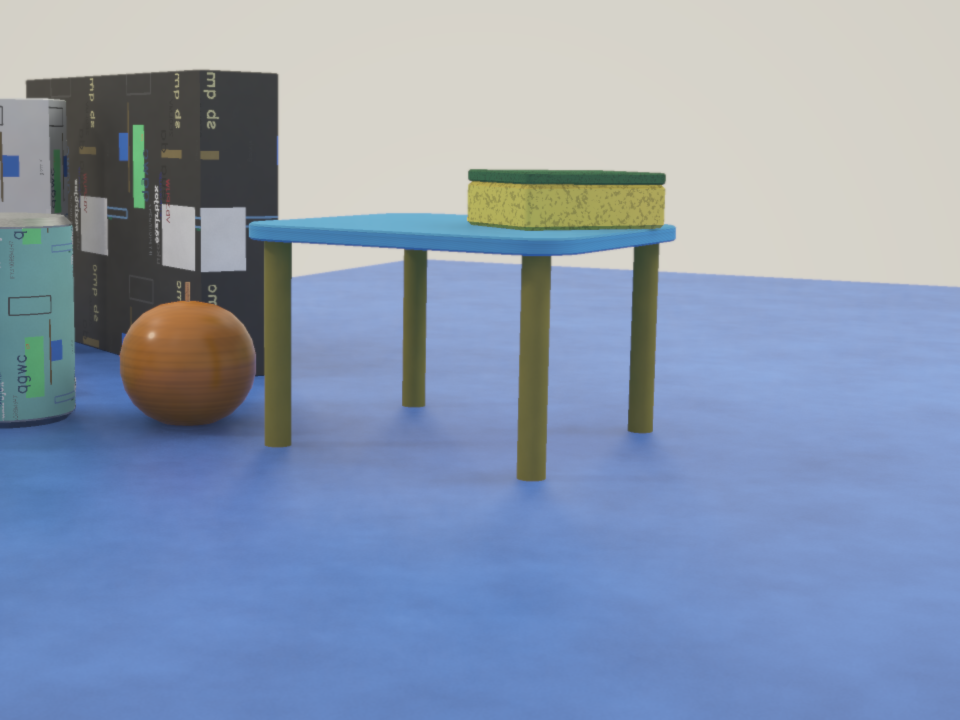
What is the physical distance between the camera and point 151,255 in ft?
3.284

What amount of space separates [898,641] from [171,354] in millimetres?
425

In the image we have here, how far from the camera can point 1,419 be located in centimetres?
78.3

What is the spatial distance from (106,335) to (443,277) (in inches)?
27.00

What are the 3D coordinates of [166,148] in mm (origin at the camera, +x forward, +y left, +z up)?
(971, 203, 137)

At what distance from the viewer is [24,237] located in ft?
2.544

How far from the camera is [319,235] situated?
71.4 centimetres

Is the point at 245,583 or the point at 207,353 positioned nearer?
the point at 245,583

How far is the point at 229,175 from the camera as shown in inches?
37.26

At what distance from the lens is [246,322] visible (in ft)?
3.172

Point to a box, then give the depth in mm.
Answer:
[167,194], 975 mm

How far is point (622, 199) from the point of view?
74.3 centimetres

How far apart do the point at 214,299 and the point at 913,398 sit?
0.445 meters

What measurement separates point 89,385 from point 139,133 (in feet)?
0.601

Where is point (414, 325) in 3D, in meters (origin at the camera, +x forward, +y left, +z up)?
(0.867, 0.038, 0.020)

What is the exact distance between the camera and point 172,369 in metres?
0.770

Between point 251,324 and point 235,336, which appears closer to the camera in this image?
point 235,336

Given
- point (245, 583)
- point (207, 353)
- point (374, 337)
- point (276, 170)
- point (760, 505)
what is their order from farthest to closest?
point (374, 337), point (276, 170), point (207, 353), point (760, 505), point (245, 583)
